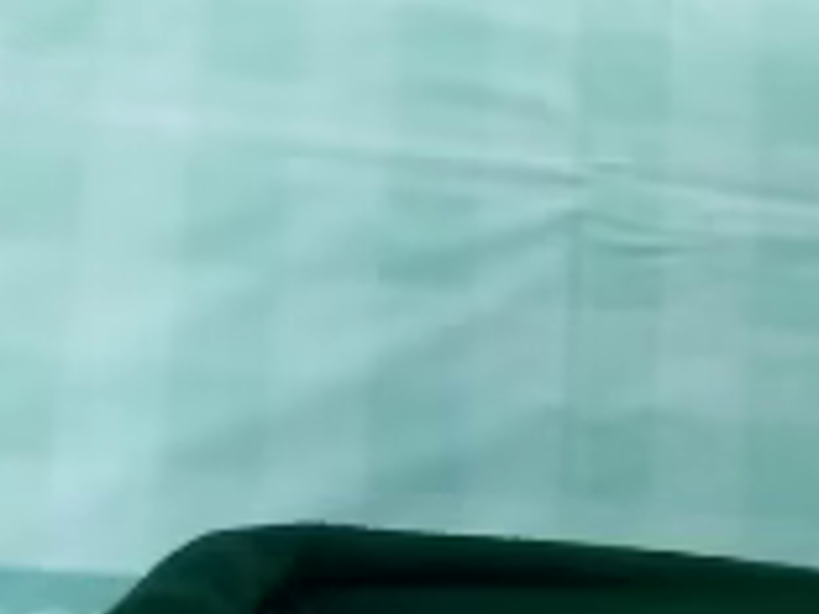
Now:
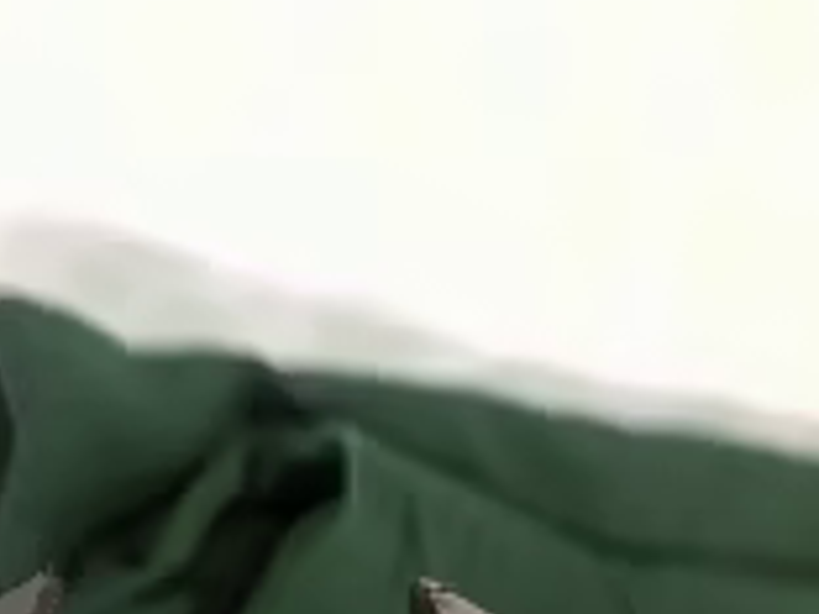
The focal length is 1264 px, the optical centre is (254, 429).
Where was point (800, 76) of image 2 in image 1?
out of view
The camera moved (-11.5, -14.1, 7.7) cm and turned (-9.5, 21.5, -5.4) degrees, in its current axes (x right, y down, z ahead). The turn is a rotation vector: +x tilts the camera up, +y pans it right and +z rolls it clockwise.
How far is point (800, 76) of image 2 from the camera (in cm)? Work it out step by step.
Same point in image 1: out of view, so can't triangulate
Estimated depth ≈ 45.2 cm
